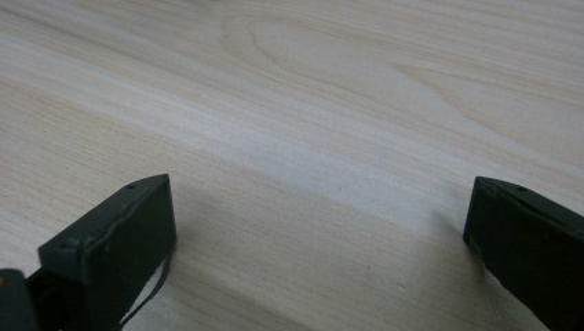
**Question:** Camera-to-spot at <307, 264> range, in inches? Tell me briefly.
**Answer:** Looks like 3.7 in.

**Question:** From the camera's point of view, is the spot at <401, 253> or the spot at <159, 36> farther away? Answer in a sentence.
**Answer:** It would be the spot at <159, 36>.

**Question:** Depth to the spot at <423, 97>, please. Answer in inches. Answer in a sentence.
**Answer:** It's about 4.9 in away.

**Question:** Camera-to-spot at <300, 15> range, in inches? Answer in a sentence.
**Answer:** The depth is 5.8 in.

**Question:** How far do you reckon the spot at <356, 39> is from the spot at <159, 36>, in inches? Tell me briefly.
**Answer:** Just about 3.7 in.

